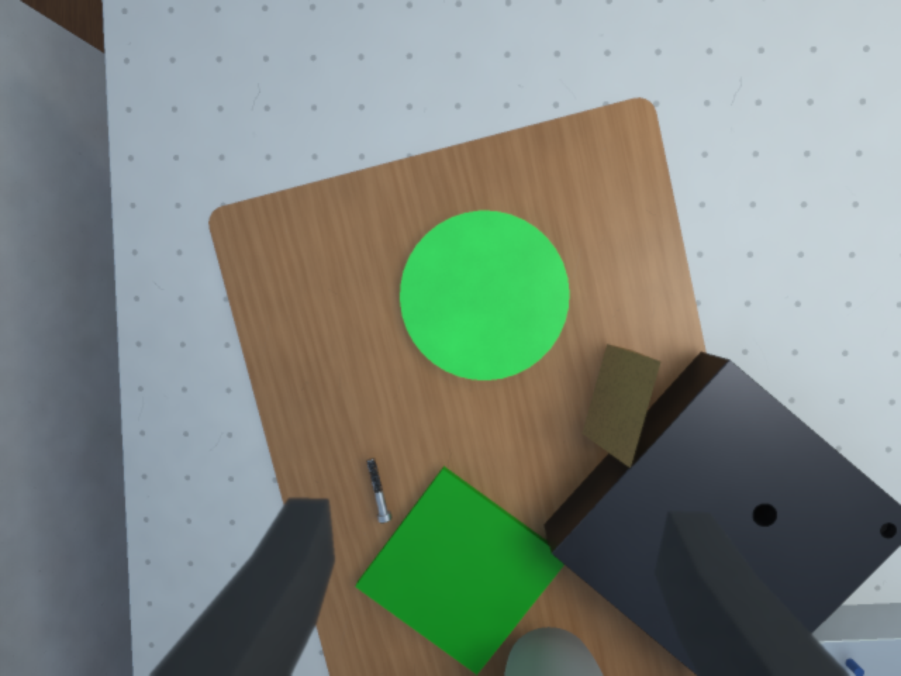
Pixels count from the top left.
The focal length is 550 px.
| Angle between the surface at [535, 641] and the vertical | 8 deg |
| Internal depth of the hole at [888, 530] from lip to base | 0.007 meters |
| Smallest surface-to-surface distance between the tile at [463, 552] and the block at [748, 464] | 0.005 meters |
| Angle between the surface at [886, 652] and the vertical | 90 deg |
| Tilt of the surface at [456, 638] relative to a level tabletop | 0 deg |
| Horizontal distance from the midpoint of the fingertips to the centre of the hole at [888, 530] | 0.228 meters |
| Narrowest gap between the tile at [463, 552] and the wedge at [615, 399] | 0.068 meters |
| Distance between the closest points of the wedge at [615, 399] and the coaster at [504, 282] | 0.029 meters |
